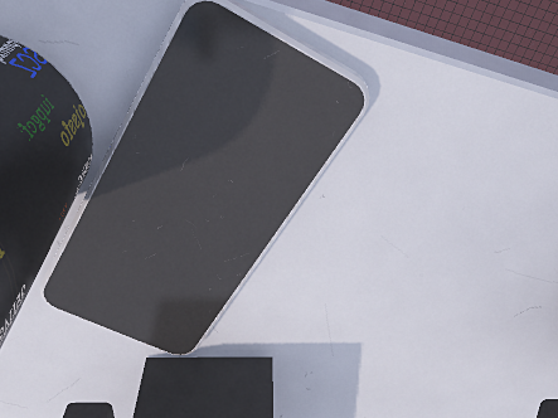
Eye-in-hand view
### Checking: how far is the phone at pixel 202,174 from my camera right now (metres)? A rough figure will do. Format: JSON
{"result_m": 0.24}

### What's the distance between the spot at 184,197 and the spot at 474,35 (metres)? A rough figure will do. Format: JSON
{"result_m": 1.02}

### Check whether the distance from the camera to the spot at 210,217 is below 0.11 m. Format: JSON
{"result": false}

### From the camera, how far is the spot at 58,190 (metres)? A rough figure will do. Format: JSON
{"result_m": 0.20}

### I'd like to know how much farther the spot at 474,35 is than the spot at 184,197 from where the camera is. I need it in metres. A rough figure will do. Format: JSON
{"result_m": 0.90}

### The spot at 460,186 — depth (metres)? A rough figure will do. Format: JSON
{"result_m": 0.25}

